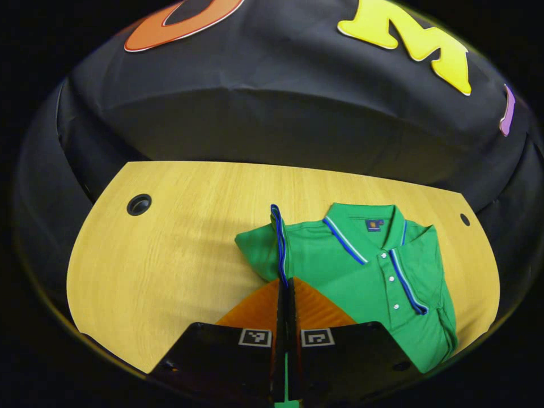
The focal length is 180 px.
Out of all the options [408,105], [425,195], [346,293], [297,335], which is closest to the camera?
[297,335]

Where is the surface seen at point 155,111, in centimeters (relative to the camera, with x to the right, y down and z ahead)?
(-23.4, -20.4, 25.5)

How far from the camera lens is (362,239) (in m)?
0.250

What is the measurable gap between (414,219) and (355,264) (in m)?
0.208

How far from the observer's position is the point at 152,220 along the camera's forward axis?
24.9 cm

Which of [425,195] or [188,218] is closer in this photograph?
[188,218]

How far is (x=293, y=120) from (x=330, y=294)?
314 mm

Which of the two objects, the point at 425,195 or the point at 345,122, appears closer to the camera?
the point at 345,122

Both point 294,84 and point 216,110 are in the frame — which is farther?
point 216,110

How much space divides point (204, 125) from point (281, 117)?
143mm

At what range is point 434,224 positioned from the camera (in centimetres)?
28.9

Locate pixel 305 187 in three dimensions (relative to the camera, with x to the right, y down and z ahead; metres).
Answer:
(0.064, -0.036, 0.339)

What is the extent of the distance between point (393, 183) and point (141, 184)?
585 millimetres

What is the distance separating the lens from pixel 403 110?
0.773 ft

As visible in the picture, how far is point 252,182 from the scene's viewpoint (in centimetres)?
33.3

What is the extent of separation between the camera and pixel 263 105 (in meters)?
0.265

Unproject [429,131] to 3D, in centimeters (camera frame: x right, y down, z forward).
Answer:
(33.7, -18.6, 25.3)

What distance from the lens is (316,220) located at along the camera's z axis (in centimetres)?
28.3

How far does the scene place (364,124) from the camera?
0.913 feet

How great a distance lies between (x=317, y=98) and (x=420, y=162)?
310mm

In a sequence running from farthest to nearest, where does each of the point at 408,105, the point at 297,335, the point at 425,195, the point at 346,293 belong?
1. the point at 425,195
2. the point at 408,105
3. the point at 346,293
4. the point at 297,335

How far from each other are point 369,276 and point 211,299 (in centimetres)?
21.2

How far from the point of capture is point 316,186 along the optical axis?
343 millimetres
